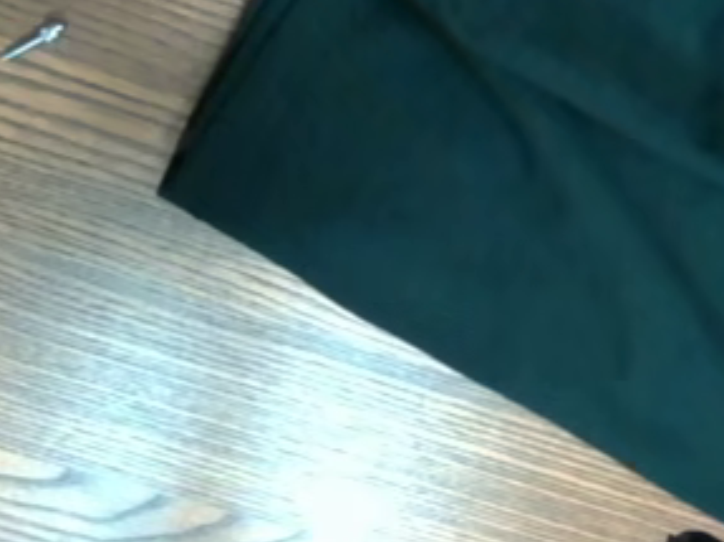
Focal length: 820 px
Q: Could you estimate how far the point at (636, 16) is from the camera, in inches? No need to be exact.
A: 11 inches
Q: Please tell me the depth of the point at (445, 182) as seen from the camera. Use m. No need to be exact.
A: 0.29 metres
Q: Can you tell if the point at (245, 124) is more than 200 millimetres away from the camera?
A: yes
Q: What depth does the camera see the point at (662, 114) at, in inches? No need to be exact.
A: 11 inches
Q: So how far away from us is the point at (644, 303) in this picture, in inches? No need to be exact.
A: 12 inches
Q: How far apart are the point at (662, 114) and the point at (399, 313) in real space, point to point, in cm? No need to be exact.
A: 12 centimetres
